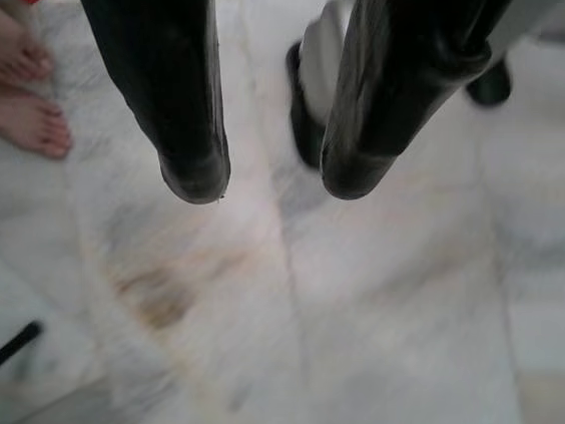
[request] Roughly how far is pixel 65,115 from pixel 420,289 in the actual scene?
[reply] Roughly 0.613 m
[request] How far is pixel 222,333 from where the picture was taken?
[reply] Roughly 0.611 m
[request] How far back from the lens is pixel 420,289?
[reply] Roughly 0.613 m
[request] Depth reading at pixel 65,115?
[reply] Roughly 0.606 m
